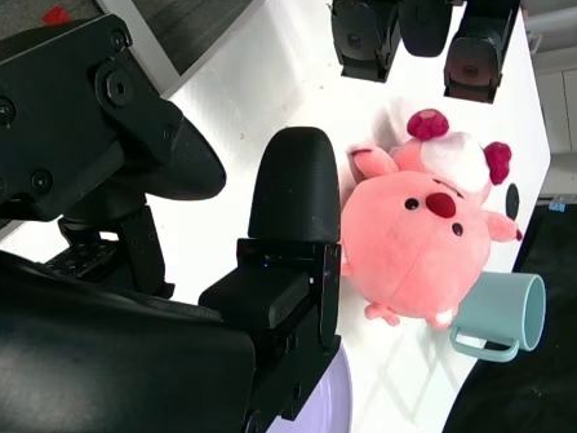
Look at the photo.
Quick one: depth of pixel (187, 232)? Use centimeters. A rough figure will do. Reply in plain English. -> Seen from the camera, pixel (187, 232) lies at a depth of 32 centimetres.
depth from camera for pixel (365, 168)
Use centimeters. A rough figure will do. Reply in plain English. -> Measured from the camera, pixel (365, 168) is 45 centimetres away.
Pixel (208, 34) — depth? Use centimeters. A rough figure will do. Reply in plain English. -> Pixel (208, 34) lies at roughly 125 centimetres from the camera.
